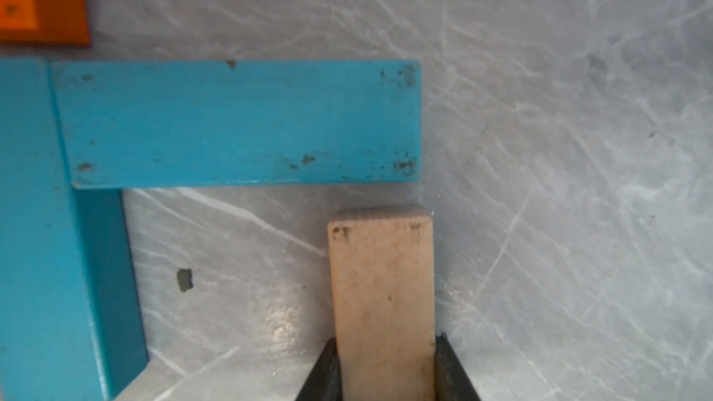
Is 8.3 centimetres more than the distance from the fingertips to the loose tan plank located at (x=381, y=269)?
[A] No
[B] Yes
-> B
